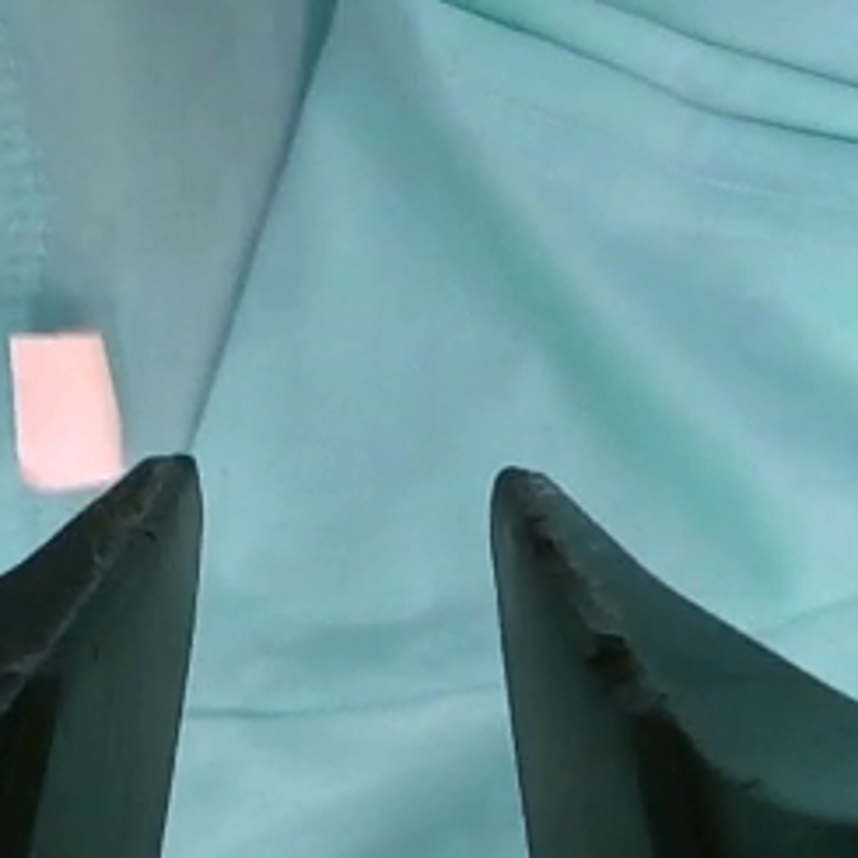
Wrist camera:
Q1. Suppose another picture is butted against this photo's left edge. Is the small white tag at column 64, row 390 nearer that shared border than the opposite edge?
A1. yes

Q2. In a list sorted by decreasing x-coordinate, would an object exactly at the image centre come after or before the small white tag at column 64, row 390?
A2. before

